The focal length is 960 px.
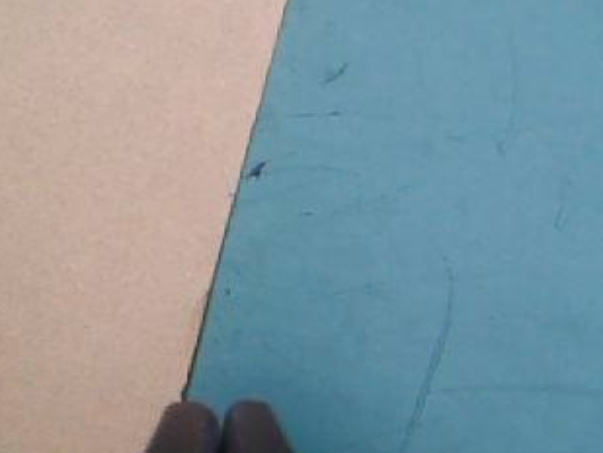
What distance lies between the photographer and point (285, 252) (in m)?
0.24

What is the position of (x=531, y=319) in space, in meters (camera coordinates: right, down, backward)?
(0.055, 0.022, -0.241)

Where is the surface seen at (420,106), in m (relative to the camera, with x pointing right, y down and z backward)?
(0.030, -0.031, -0.250)

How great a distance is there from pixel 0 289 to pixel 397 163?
0.344 feet

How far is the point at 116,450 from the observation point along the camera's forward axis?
230mm

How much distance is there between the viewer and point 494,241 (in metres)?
0.24

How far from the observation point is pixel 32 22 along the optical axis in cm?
25.0

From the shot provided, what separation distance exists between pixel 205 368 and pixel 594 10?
0.14 meters

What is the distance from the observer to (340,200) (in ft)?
0.80

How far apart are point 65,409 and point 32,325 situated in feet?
0.07

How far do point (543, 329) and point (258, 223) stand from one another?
0.240 ft

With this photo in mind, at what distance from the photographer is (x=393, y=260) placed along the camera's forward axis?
24.2 cm

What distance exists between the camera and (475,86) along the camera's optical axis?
0.25 meters

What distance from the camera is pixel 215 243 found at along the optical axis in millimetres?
241

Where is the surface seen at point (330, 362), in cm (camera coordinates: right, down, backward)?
(0.7, 3.3, -23.7)

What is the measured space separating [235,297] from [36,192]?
5.8 centimetres

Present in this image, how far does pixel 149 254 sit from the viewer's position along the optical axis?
0.24 meters

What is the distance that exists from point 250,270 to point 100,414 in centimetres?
5.1
